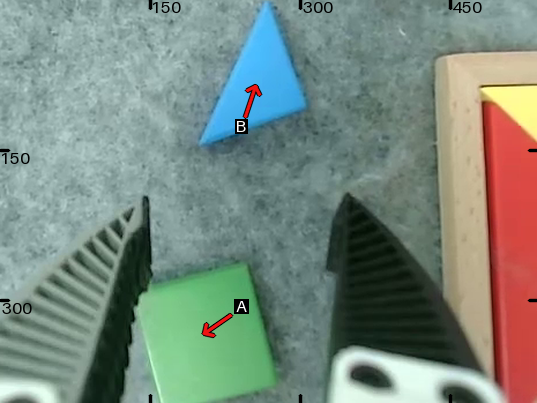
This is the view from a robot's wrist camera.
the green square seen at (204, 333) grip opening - 3 cm
